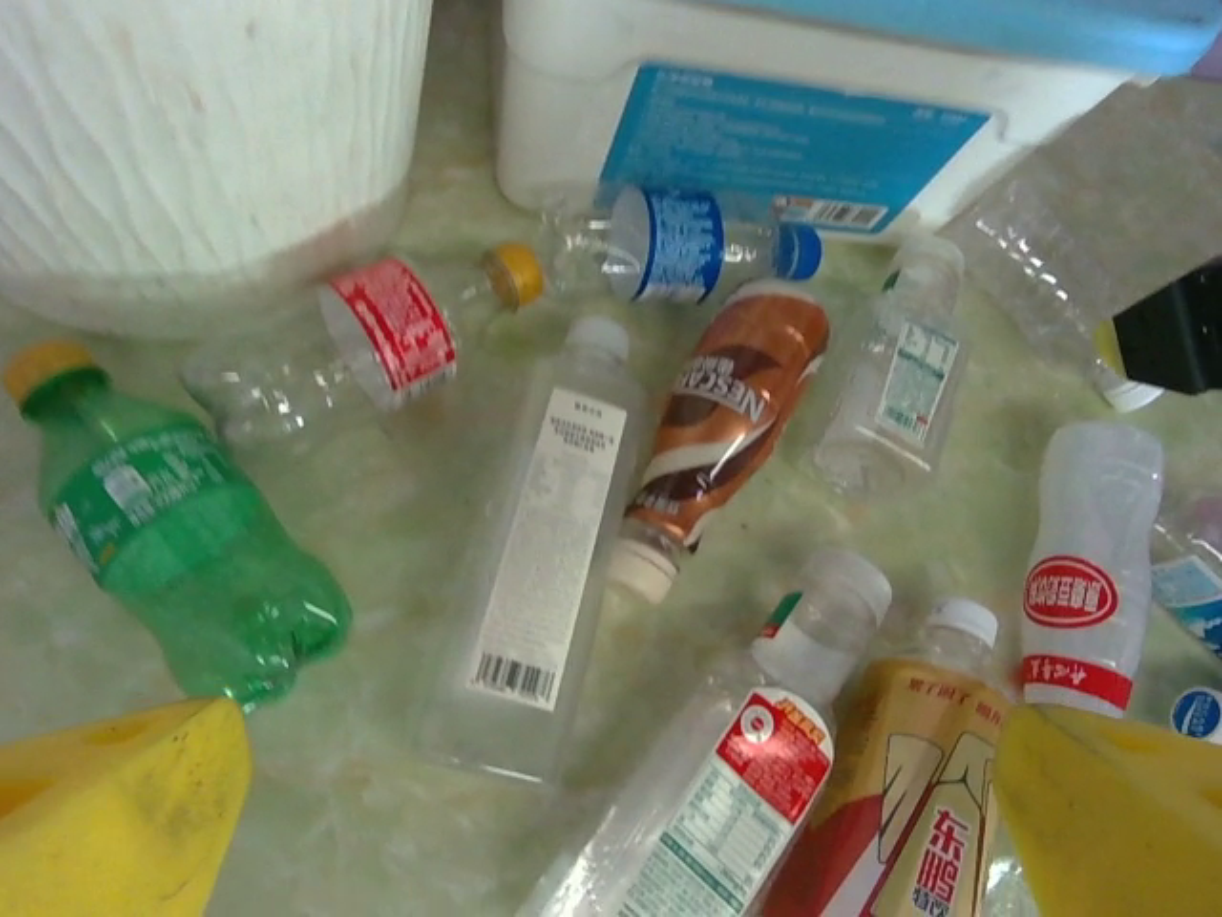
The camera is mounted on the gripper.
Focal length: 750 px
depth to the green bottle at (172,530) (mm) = 255
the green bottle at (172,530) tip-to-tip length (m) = 0.16
